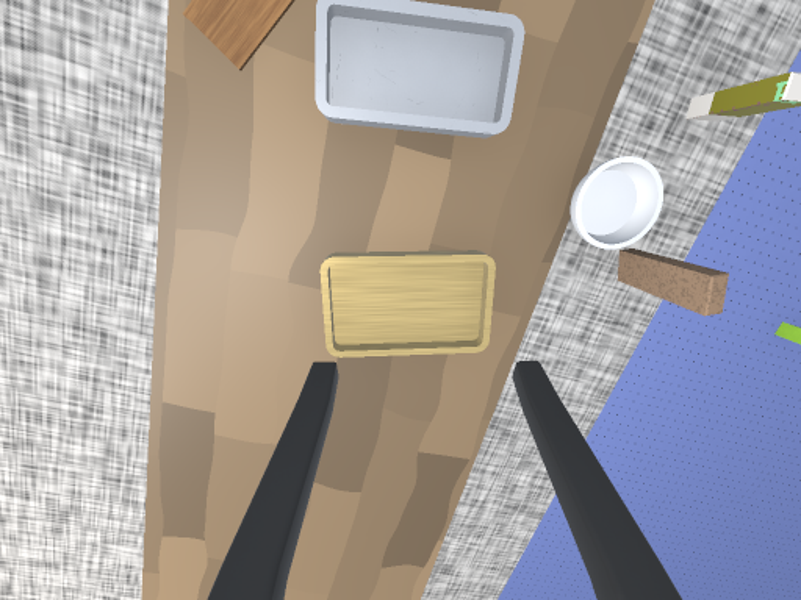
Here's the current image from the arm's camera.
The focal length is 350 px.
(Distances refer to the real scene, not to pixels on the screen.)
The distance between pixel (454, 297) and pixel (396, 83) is 13.1 cm.
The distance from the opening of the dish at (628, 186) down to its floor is 1.3 cm.
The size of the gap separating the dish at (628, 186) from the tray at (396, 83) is 5.8 cm.
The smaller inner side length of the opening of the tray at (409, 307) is 5.9 cm.
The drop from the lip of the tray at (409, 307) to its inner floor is 1.0 cm.
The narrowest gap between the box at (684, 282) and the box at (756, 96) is 8.1 cm.
